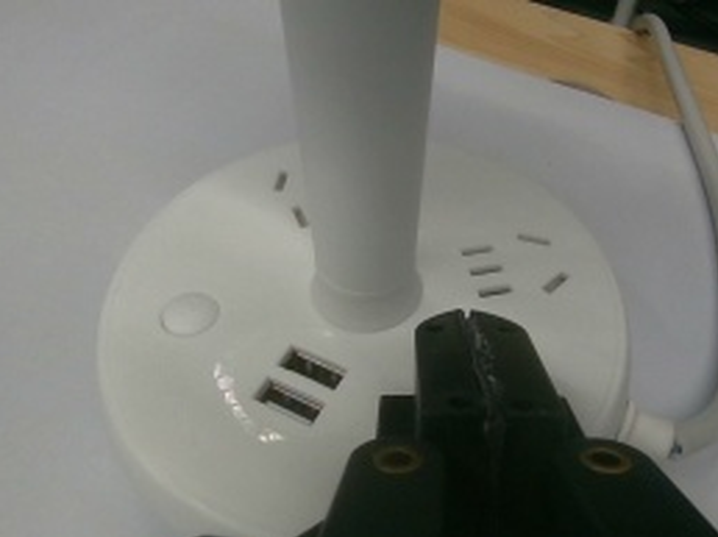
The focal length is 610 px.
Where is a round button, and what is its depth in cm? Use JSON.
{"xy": [187, 313], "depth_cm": 13.0}
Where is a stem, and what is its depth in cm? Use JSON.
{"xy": [357, 154], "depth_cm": 9.6}
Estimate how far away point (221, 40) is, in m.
0.249
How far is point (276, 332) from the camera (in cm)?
12.8
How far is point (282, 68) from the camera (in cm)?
23.9
